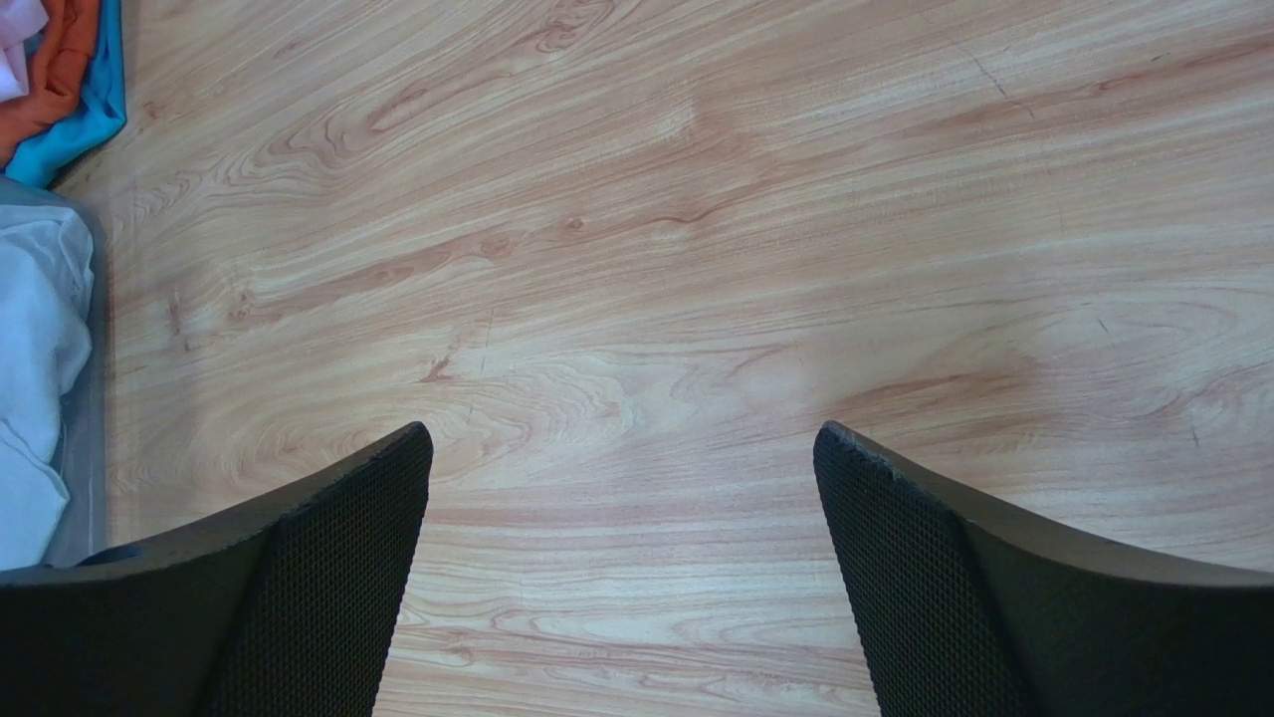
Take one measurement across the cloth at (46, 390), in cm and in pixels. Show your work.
Real span ~ 29.3 cm
Edge pixels: (46, 206), (46, 548)
Apparent span = 548 - 206 = 342 px
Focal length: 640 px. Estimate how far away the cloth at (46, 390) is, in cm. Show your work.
Depth = focal length * real span / apparent span = 640 * 29.3 / 342 = 54.8 cm
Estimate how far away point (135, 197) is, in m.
0.524
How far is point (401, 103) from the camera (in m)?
0.372
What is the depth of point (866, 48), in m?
0.244
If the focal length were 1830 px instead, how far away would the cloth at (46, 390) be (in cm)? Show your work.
Depth = focal length * real span / apparent span = 1830 * 29.3 / 342 = 156.8 cm
